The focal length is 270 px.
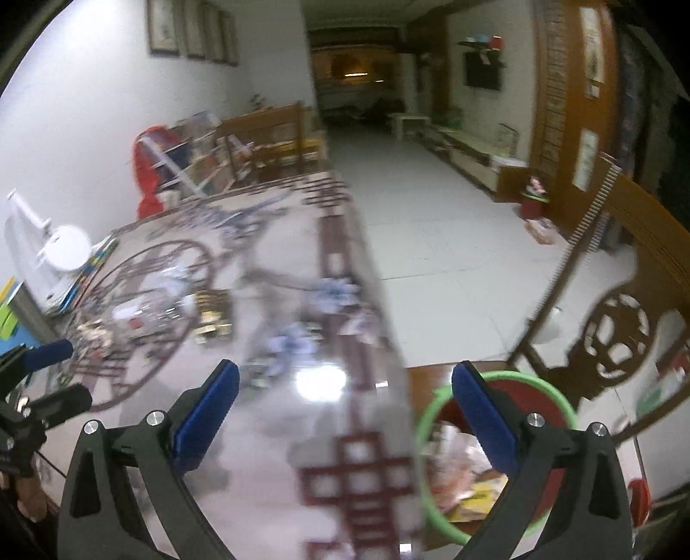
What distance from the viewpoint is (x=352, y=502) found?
168 mm

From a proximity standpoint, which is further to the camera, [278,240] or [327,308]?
[278,240]

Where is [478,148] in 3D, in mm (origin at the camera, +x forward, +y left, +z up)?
(2191, -1371, 1460)

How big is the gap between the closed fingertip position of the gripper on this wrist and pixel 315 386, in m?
0.143

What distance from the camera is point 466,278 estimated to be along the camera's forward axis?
4.633 ft

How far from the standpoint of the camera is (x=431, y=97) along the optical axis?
3.331 meters

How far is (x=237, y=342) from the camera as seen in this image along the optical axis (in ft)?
0.997

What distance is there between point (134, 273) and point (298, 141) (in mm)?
897

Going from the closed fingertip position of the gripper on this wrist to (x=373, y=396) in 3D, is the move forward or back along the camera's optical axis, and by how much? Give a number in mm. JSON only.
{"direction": "forward", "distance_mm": 112}

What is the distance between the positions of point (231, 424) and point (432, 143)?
152.80 inches

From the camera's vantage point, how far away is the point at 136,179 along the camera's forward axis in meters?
0.863

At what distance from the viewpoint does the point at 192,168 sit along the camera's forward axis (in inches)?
43.19

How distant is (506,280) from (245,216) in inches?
56.80

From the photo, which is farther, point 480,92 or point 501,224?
point 480,92

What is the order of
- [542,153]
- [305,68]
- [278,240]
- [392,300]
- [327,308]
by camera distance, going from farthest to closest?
[305,68] → [542,153] → [392,300] → [278,240] → [327,308]

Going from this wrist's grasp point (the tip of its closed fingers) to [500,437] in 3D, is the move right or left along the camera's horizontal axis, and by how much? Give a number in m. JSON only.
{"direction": "right", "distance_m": 0.048}

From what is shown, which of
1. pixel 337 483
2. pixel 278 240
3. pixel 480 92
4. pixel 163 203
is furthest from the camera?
pixel 480 92

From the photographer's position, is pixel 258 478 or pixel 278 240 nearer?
pixel 258 478

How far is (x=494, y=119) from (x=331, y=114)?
3485 millimetres

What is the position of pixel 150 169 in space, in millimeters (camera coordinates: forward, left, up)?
(887, 903, 559)

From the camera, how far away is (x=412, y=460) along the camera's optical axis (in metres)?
0.197

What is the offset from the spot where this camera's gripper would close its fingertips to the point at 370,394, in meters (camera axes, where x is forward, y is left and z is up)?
(0.114, -0.023, -0.065)

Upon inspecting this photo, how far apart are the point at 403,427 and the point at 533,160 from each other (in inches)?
100.31

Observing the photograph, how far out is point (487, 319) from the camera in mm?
1196

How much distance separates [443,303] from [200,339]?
1217 millimetres

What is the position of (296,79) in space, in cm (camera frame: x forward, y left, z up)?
(268.8, 66.2, 282.9)

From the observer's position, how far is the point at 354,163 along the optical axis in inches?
118.39
